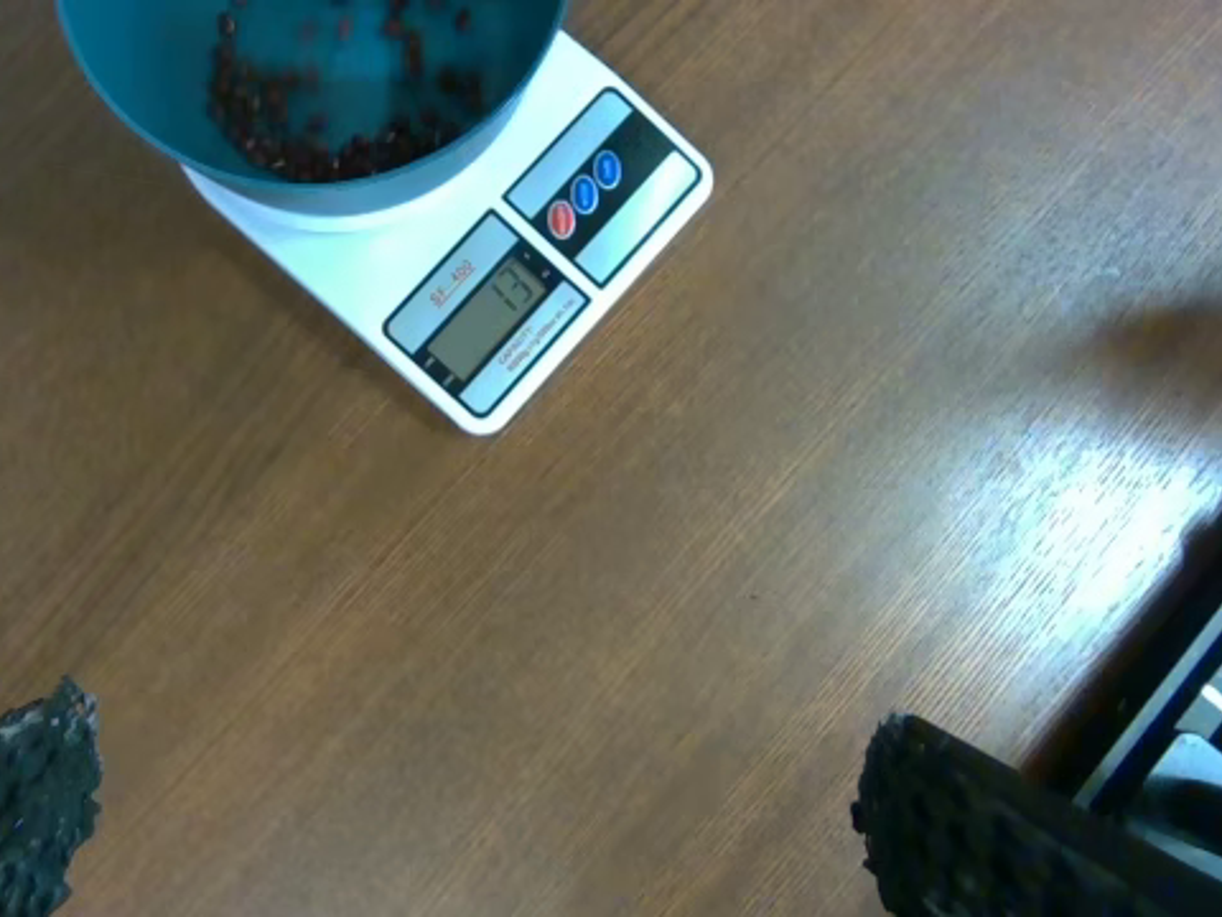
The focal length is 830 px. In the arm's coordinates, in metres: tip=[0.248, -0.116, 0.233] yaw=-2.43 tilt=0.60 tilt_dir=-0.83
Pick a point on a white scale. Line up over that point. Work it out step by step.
White scale: pixel (472, 278)
Going straight down, the gripper lands at: (499, 631)
Offset right in the picture ≈ -0.012 m
Offset up in the picture ≈ 0.140 m
Picture right, in the arm's axes = (cos(yaw), sin(yaw)) = (cos(-2.43), sin(-2.43)) = (-0.757, -0.653)
Picture up, in the arm's axes = (-sin(yaw), cos(yaw)) = (0.653, -0.757)
Move = offset right × picture right + offset up × picture up = -0.012 × (-0.757, -0.653) + 0.140 × (0.653, -0.757) = (0.101, -0.098) m
Target = tip + move = (0.248, -0.116) + (0.101, -0.098) = (0.349, -0.214) m
Distance to move = √(0.101² + (-0.098)²) = 0.141 m
Lined up before moving (within 0.02 m)? 0.141 ≥ 0.02, so no
